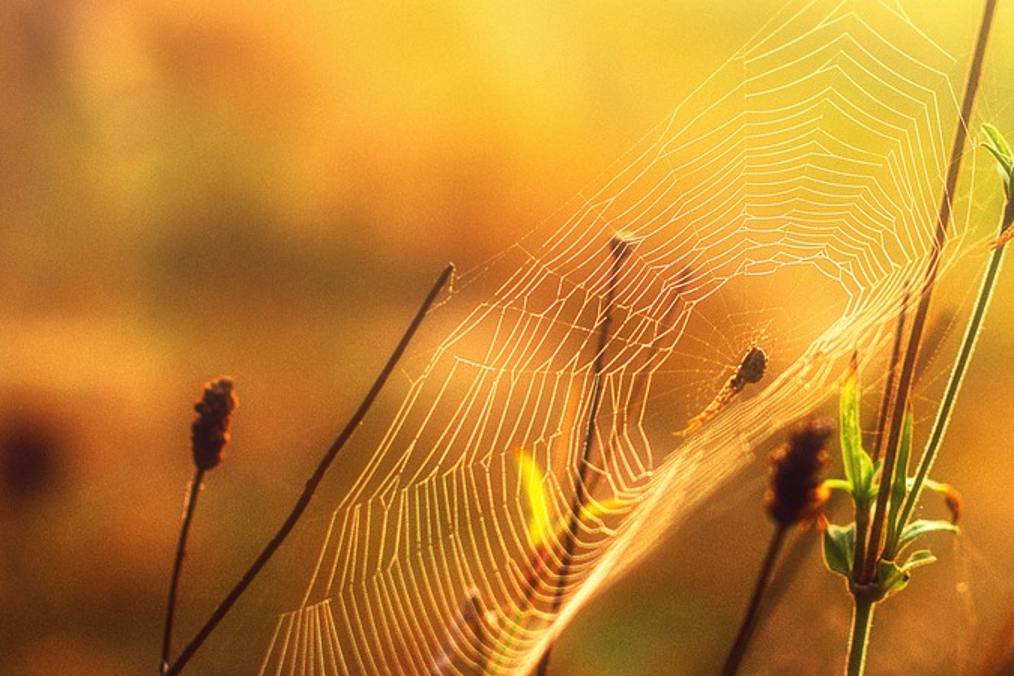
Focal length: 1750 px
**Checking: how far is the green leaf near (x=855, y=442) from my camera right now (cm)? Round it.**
35 cm

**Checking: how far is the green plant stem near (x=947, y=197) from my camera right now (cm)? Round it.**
31 cm

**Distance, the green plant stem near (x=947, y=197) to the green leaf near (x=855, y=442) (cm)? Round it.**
6 cm

